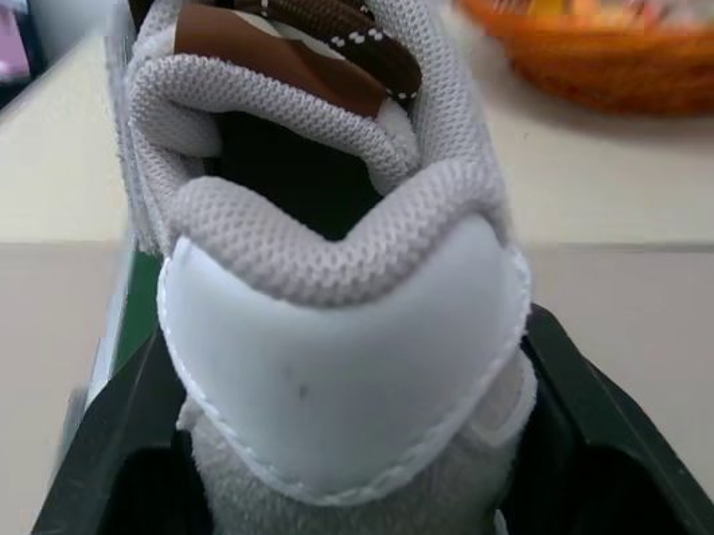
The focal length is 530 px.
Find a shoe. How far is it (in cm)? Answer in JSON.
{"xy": [343, 299], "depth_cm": 5.4}
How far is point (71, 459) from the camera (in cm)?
5.8
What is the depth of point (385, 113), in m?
0.065
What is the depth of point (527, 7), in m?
0.395
